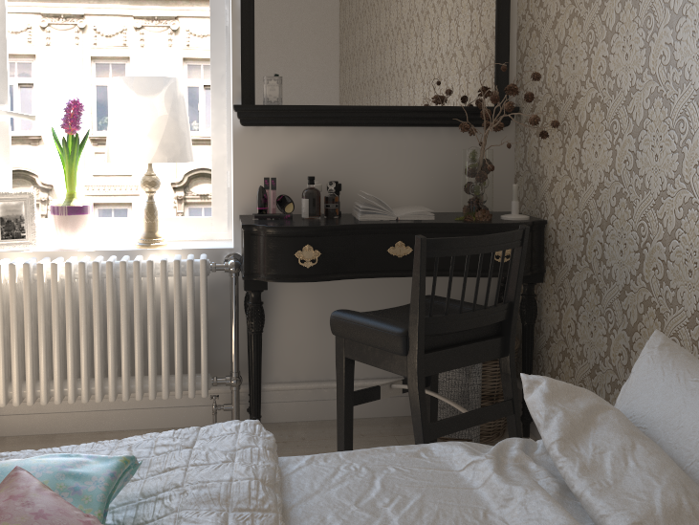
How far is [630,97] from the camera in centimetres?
241

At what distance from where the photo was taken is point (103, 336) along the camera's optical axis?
3.16 meters

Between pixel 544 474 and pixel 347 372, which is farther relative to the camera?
pixel 347 372

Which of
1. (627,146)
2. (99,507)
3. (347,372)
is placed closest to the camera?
(99,507)

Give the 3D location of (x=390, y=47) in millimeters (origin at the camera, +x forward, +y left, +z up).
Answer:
(3230, -160, 836)

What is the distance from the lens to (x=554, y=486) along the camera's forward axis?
157 cm

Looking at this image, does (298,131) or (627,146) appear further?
(298,131)

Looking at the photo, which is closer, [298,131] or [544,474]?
[544,474]

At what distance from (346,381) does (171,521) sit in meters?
1.33

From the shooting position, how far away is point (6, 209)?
125 inches

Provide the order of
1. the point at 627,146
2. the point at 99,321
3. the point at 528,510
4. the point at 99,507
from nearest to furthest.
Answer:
1. the point at 99,507
2. the point at 528,510
3. the point at 627,146
4. the point at 99,321

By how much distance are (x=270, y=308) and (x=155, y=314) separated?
44cm

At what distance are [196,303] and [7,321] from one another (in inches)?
26.8

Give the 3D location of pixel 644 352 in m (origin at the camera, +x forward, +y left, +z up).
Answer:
(1.84, -0.64, -0.19)

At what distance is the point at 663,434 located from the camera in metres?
1.62

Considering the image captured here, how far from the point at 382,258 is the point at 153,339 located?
89cm

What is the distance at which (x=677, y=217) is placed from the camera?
7.21 feet

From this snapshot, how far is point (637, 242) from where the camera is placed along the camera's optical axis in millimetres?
2414

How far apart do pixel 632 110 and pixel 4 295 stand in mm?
2217

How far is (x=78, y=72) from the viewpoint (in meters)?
3.31

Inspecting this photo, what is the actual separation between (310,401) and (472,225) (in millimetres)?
992

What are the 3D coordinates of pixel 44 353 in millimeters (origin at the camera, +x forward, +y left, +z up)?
(3051, 1091, -323)

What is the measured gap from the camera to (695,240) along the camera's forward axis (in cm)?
212
